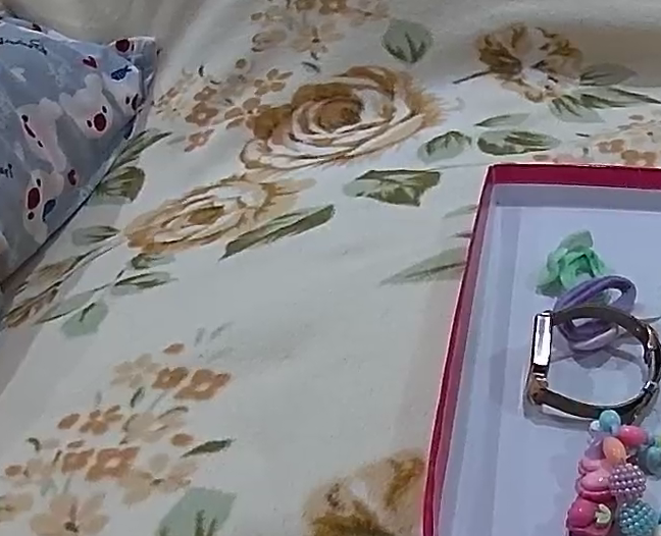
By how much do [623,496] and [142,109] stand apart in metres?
0.656

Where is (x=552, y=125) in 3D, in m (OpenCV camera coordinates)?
(0.192, -0.135, 0.536)

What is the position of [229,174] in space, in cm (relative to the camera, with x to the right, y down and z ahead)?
(-9.9, -9.1, 59.9)

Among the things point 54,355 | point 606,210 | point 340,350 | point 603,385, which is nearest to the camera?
point 603,385

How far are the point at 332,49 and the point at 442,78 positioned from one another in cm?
11.3

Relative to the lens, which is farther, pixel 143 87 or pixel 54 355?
pixel 143 87

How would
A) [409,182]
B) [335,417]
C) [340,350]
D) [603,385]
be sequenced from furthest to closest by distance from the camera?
[409,182], [340,350], [335,417], [603,385]

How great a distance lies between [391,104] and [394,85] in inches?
0.82

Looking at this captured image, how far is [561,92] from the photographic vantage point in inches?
22.26

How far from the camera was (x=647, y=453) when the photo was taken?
0.203 meters

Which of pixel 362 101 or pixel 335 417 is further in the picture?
pixel 362 101

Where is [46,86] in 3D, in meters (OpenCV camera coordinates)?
(-0.295, -0.196, 0.581)

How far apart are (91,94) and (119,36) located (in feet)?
0.386

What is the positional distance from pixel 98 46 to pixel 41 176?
0.661 feet

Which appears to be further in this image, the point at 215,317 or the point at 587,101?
the point at 587,101

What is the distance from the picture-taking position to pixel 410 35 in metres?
0.589

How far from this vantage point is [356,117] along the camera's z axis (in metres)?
0.600

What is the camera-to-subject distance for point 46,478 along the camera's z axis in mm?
326

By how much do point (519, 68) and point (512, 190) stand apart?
0.786 feet

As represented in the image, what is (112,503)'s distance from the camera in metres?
0.295

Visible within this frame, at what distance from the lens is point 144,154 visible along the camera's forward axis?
655mm

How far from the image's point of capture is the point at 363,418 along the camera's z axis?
11.00 inches

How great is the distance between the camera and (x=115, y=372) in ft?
1.279
